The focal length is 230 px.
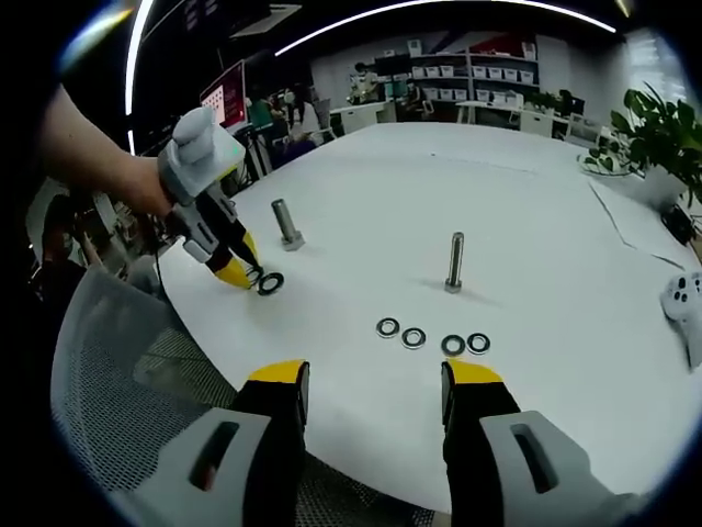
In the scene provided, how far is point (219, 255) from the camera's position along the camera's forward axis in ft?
0.71

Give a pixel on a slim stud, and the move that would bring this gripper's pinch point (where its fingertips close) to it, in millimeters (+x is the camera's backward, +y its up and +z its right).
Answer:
[454, 261], offset (-58, 55, 63)

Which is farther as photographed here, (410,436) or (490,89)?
(490,89)

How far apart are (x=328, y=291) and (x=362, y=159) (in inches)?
17.87

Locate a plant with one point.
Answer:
(658, 137)

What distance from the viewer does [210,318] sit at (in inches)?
9.13

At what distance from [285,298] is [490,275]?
0.22 m

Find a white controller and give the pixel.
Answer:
[680, 296]

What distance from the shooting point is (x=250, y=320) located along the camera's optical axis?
0.22 m

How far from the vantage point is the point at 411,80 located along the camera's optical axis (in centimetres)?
390.8

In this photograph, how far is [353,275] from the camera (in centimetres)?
24.8

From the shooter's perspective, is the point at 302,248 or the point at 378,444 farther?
the point at 302,248

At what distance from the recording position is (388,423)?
130 millimetres

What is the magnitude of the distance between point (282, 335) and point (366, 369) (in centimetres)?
8.9

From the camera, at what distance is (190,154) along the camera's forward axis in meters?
0.14

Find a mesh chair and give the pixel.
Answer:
(99, 362)

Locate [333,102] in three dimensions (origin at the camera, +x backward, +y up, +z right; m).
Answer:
(-4.417, 3.680, -0.749)

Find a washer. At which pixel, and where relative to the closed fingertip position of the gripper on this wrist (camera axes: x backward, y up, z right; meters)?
[270,284], offset (-0.131, 0.028, -0.126)

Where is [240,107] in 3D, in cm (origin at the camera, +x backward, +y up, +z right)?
(-54.7, 50.4, -40.9)

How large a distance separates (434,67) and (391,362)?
5862mm

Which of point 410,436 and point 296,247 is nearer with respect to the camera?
point 410,436

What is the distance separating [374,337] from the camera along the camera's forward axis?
18.6 centimetres
